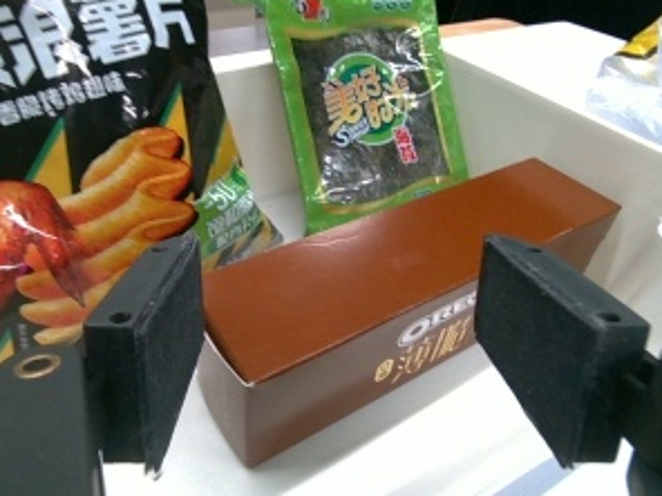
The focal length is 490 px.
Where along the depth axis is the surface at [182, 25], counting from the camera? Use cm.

17

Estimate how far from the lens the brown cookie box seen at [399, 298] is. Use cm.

17

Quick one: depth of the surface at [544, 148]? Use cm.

25

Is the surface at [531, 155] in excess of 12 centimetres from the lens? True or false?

True.

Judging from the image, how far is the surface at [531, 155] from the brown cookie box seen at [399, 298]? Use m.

0.14

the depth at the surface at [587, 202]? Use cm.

22

